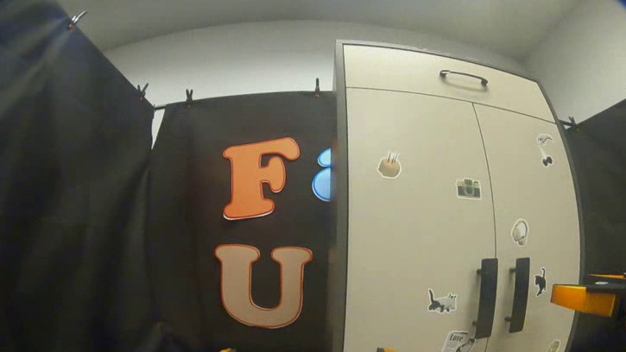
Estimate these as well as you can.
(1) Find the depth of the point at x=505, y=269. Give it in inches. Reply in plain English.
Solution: The point at x=505, y=269 has a depth from the camera of 14.0 inches.
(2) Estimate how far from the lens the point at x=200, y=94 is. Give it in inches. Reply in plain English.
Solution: The distance from the camera to the point at x=200, y=94 is 45.0 inches.
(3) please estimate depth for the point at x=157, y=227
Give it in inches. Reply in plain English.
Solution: The camera depth at the point at x=157, y=227 is 33.4 inches.
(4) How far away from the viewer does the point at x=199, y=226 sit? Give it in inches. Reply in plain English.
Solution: The point at x=199, y=226 is at a depth of 34.4 inches.
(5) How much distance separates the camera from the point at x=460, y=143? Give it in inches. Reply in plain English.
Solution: The distance between the camera and the point at x=460, y=143 comes out to 17.5 inches.
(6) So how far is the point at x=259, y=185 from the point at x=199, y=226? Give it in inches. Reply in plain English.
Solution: The segment joining the point at x=259, y=185 and the point at x=199, y=226 has a length of 10.4 inches.
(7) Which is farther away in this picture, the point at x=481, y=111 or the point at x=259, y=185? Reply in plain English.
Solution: Comparing how far the point at x=481, y=111 and the point at x=259, y=185 are from the camera, the farther is the point at x=259, y=185.
